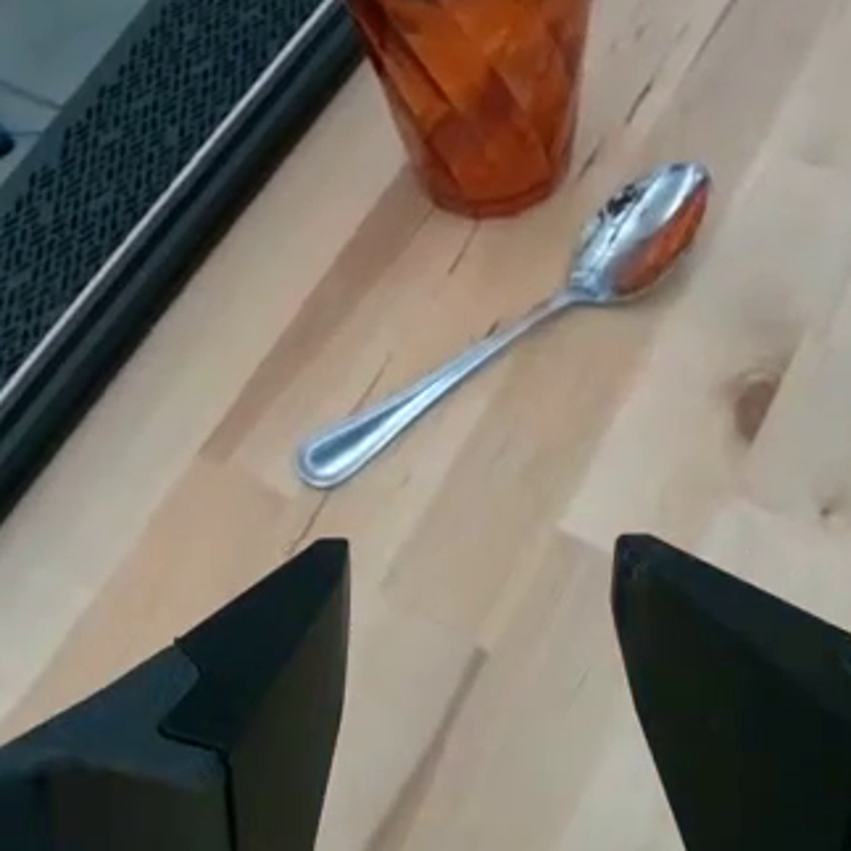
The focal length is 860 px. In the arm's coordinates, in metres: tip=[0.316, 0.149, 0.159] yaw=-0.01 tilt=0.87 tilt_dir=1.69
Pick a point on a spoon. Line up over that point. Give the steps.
Spoon: at (509, 346)
Where the gripper would land: (530, 769)
Offset right in the image ≈ 0.003 m
Offset up in the image ≈ 0.148 m
Image right, in the arm's axes = (cos(yaw), sin(yaw)) = (cos(-0.01), sin(-0.01)) = (1.000, -0.010)
Image up, in the arm's axes = (-sin(yaw), cos(yaw)) = (0.010, 1.000)
Move = offset right * image right + offset up * image up = 0.003 * (1.000, -0.010) + 0.148 * (0.010, 1.000) = (0.004, 0.148) m
Target = tip + move = (0.316, 0.149) + (0.004, 0.148) = (0.320, 0.297) m
Distance to move = sqrt(0.004^2 + 0.148^2) = 0.148 m
Already lined up (within 0.02 m)? 0.148 >= 0.02, so no
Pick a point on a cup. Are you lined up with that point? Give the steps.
Cup: at (465, 69)
Where the gripper would land: (530, 769)
Offset right in the image ≈ -0.005 m
Offset up in the image ≈ 0.205 m
Image right, in the arm's axes = (cos(yaw), sin(yaw)) = (cos(-0.01), sin(-0.01)) = (1.000, -0.010)
Image up, in the arm's axes = (-sin(yaw), cos(yaw)) = (0.010, 1.000)
Move = offset right * image right + offset up * image up = -0.005 * (1.000, -0.010) + 0.205 * (0.010, 1.000) = (-0.003, 0.205) m
Target = tip + move = (0.316, 0.149) + (-0.003, 0.205) = (0.313, 0.354) m
Distance to move = sqrt((-0.003)^2 + 0.205^2) = 0.205 m
Lined up (within 0.02 m)? 0.205 >= 0.02, so no
